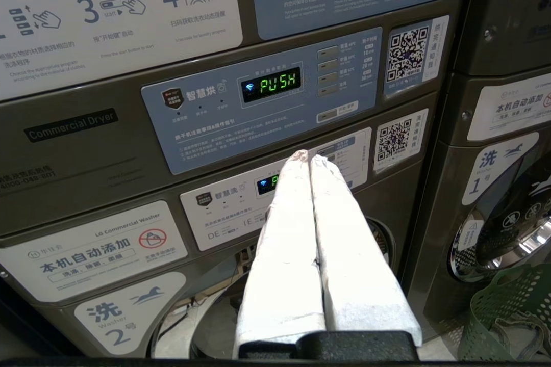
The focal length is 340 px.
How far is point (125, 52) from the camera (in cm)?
29.1
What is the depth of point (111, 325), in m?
0.49
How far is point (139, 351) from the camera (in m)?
0.55
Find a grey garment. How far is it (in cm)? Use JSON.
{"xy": [521, 332], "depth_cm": 111.3}
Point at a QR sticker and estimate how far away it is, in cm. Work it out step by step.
Position in the image: (408, 42)
Edges: (403, 77), (410, 30)
Size in pixels = sqrt((410 - 403)^2 + (77 - 30)^2) = 48 px
True size: about 6.0 cm
Depth = focal length * true size / size in pixels = 340 * 6.0 / 48 = 42.5 cm
